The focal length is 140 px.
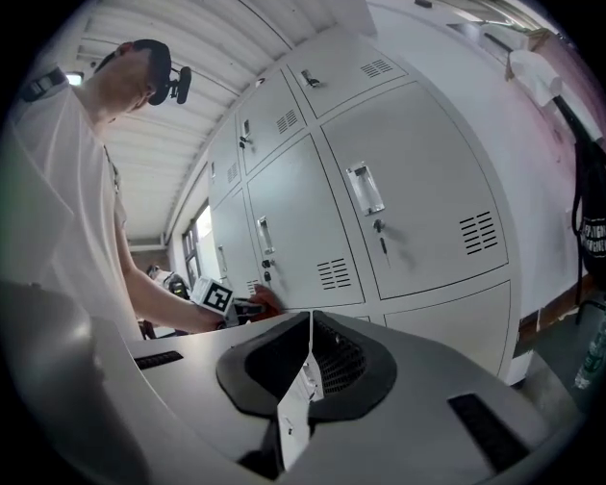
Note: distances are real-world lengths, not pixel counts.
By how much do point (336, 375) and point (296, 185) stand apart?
35.5 cm

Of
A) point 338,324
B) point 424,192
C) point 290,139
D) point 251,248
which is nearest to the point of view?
point 338,324

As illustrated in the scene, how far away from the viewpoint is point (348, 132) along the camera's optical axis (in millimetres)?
266

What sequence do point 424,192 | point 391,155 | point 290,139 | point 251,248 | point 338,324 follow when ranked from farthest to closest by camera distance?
point 251,248 → point 290,139 → point 391,155 → point 424,192 → point 338,324

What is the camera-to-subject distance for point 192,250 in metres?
2.827

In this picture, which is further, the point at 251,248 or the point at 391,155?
the point at 251,248

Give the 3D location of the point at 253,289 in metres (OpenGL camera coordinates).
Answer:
(-0.163, -0.154, -0.454)

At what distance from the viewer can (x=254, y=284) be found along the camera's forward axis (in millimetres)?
450

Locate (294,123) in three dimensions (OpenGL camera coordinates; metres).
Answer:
(-0.025, 0.335, -0.343)

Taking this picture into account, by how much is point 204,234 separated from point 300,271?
2.745 meters

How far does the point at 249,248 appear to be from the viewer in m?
0.454

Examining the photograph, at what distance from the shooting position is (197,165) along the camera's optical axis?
5.567 feet

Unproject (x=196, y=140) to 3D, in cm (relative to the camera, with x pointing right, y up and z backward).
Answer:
(-145.4, 137.7, -148.3)

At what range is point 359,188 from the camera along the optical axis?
263 millimetres

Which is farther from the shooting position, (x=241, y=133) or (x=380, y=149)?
(x=241, y=133)

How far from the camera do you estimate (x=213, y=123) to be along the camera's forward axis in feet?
4.473

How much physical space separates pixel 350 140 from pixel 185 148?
2.401 m

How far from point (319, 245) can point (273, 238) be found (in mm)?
141

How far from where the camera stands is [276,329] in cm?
7.7

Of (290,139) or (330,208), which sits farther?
(290,139)

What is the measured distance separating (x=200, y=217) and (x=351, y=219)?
3069mm

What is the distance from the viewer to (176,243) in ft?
9.681

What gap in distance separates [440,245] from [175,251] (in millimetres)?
4322
